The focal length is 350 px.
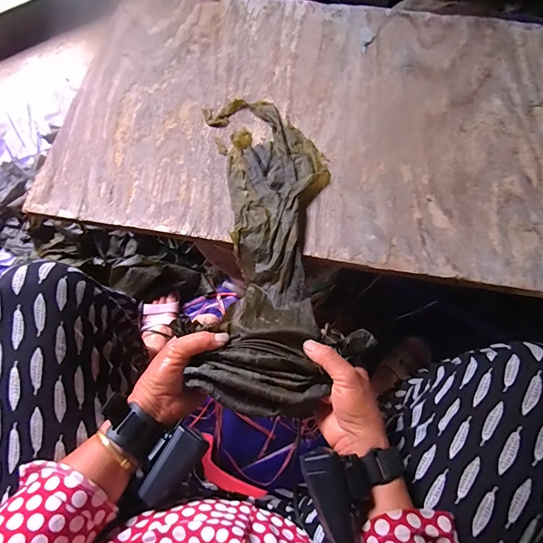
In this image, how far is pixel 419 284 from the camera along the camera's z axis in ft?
2.625

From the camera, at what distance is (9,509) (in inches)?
11.30

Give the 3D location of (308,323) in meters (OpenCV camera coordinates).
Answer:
(0.041, 0.059, 0.397)

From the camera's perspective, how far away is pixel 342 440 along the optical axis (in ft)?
1.136

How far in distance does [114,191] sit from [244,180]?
0.178m

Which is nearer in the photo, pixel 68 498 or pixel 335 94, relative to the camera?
pixel 68 498

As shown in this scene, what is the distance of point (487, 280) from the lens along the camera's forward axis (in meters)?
0.414

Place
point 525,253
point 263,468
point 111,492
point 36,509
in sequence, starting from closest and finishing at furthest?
point 36,509
point 111,492
point 525,253
point 263,468

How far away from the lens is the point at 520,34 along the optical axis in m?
0.548

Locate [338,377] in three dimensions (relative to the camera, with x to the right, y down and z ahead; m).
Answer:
(0.067, 0.105, 0.355)

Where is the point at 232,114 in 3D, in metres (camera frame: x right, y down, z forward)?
(-0.057, -0.227, 0.512)

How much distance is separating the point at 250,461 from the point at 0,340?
52.4 cm

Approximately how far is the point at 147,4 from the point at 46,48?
81.5 centimetres

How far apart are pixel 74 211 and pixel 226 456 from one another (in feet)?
1.795

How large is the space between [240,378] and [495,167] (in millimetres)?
421

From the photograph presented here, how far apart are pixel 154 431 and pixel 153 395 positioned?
0.108ft

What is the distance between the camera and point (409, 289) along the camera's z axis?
80.4 centimetres

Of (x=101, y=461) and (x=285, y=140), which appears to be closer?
(x=101, y=461)

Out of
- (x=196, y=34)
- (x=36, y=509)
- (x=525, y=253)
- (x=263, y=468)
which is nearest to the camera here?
(x=36, y=509)

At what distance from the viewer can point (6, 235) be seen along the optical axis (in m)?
0.898

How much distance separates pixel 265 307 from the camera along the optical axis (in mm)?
413

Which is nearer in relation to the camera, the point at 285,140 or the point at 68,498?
the point at 68,498

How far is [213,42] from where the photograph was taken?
56.2 centimetres
